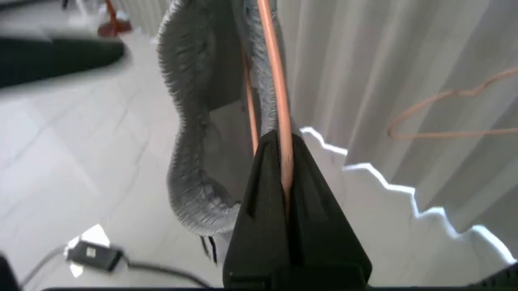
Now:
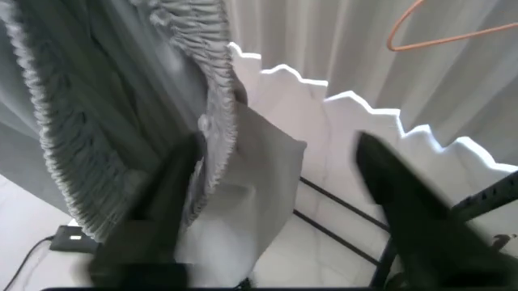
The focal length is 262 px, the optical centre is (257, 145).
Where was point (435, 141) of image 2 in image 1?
[449, 226]
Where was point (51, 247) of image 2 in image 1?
[68, 257]
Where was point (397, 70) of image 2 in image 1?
[415, 152]
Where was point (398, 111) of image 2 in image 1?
[413, 190]
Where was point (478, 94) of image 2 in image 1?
[492, 187]
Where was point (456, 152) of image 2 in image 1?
[471, 240]
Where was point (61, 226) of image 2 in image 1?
[80, 242]
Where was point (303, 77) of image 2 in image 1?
[325, 142]
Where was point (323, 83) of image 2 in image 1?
[343, 152]
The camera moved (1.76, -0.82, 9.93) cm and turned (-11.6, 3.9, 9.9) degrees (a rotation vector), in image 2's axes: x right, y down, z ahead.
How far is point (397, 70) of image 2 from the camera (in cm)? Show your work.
Same point in image 1: (415, 152)
Lens distortion: small
Without the rotation = (415, 152) rotated by (11.6, -3.9, -9.9) degrees = (390, 74)
Shift in x = 390 - 397 = -7 px, too small to triangulate
Estimated depth ≈ 110.4 cm
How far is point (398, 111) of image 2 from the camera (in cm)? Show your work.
Same point in image 1: (413, 190)
Lens distortion: small
Without the rotation = (413, 190) rotated by (11.6, -3.9, -9.9) degrees = (390, 111)
Shift in x = 390 - 398 = -8 px, too small to triangulate
Estimated depth ≈ 126.9 cm
